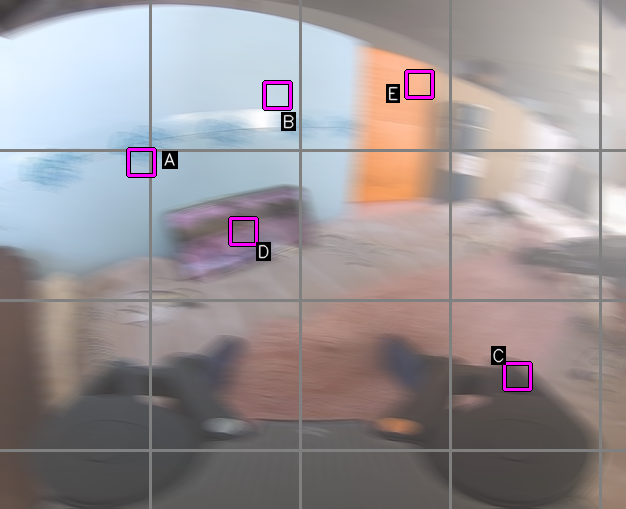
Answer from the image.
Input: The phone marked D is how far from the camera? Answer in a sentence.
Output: It's about 304 millimetres away.
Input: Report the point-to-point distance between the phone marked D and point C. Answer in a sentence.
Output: That's roughly 281 millimetres.
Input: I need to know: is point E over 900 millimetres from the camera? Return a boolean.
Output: False
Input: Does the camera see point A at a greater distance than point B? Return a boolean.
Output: False
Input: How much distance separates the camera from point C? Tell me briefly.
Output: Roughly 75 millimetres from the viewpoint.
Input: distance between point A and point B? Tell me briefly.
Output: Roughly 166 millimetres.
